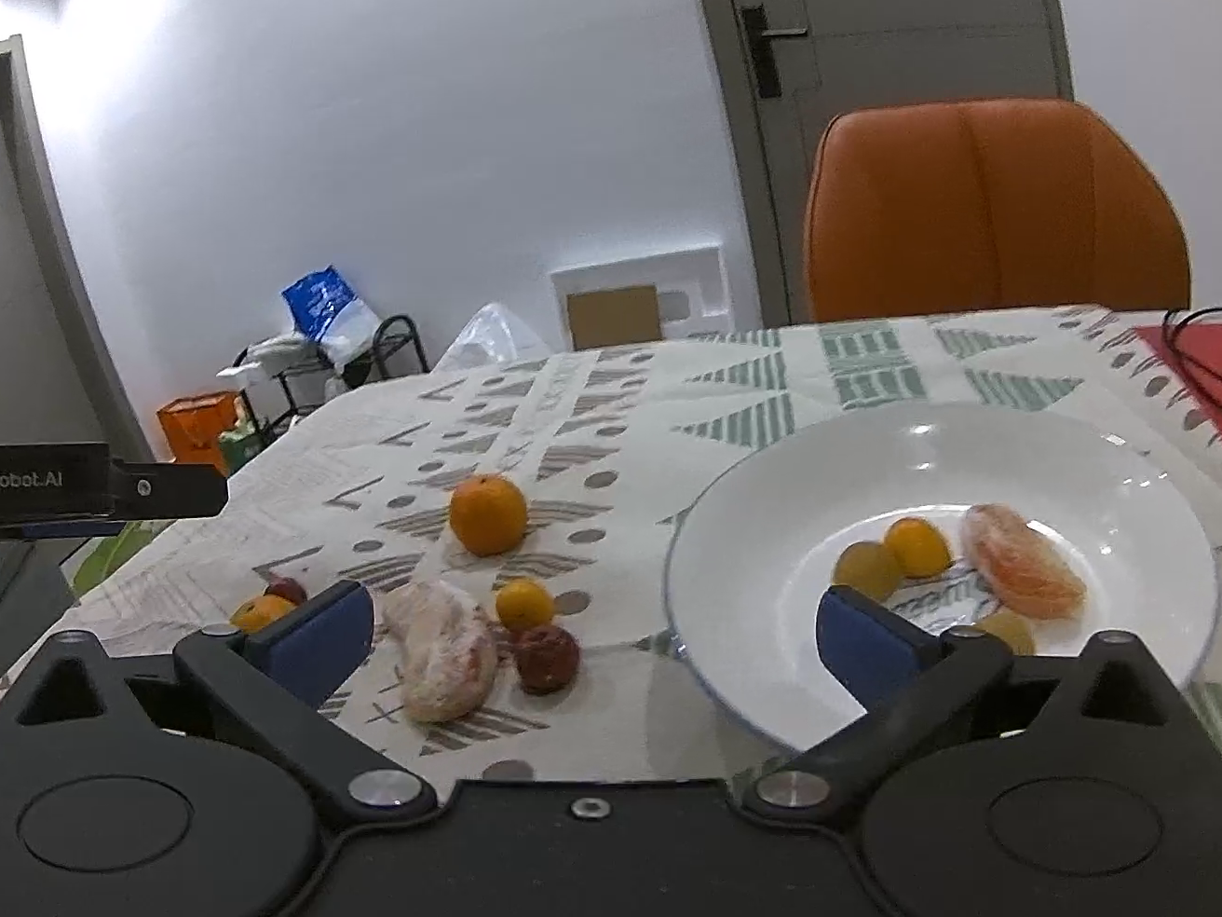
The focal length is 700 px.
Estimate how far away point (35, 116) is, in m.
1.82
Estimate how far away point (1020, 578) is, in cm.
21.2
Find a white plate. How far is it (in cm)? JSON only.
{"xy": [1149, 478], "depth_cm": 21.0}
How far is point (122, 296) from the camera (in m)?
2.31
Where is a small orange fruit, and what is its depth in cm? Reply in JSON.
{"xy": [916, 545], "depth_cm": 24.2}
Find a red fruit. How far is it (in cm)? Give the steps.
Location: (549, 657)
Endpoints: (538, 626), (557, 693)
Apparent size = sqrt((557 - 538)**2 + (693 - 626)**2) = 70 px
True size ~ 2.7 cm
Depth = focal length * true size / apparent size = 700 * 2.7 / 70 = 27.0 cm
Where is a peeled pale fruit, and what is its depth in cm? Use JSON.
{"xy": [446, 650], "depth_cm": 26.4}
